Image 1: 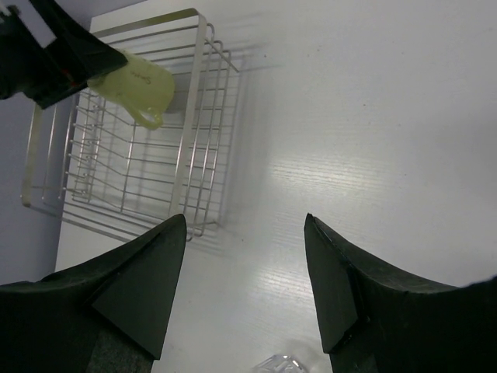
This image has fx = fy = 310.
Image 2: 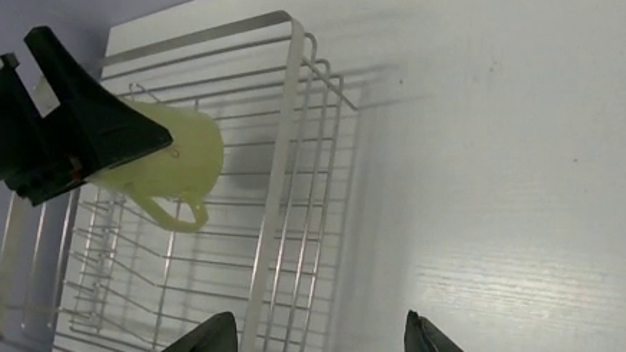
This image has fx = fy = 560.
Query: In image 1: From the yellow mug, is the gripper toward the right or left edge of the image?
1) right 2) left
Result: 1) right
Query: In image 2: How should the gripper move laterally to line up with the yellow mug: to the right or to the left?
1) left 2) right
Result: 1) left
